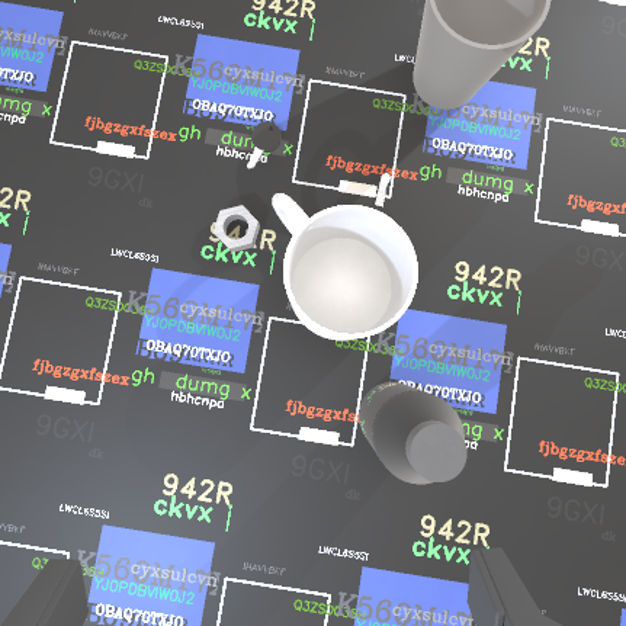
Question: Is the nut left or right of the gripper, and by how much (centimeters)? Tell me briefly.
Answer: Roughly 5.3 cm to the left.

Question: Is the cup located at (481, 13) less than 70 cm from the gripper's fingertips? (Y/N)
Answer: Y

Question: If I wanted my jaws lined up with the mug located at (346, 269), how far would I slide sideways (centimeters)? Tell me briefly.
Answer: About 4.0 cm to the right, I think.

